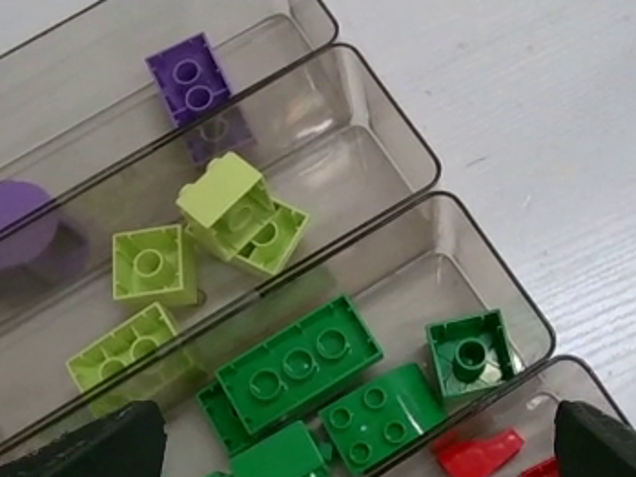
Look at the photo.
<question>Would sliding the bright green brick seen at <394, 410> a little rightward in the image bring it nearer to the purple brick seen at <186, 73>?
[A] yes
[B] no</question>
<answer>[B]</answer>
<question>After an up-down flip of the picture, where would the purple brick seen at <186, 73> sit relative to the bright green brick seen at <394, 410>: right or left?
[A] right
[B] left</question>
<answer>[B]</answer>
<question>If the photo is rotated 90 degrees clockwise, which ends up farther right: the bright green brick seen at <394, 410> or the purple brick seen at <186, 73>?
[A] the purple brick
[B] the bright green brick</question>
<answer>[A]</answer>
<question>If the picture were mirrored top-to-bottom, would the purple brick seen at <186, 73> then sit nearer the top edge than the bright green brick seen at <394, 410>?
[A] yes
[B] no</question>
<answer>[B]</answer>
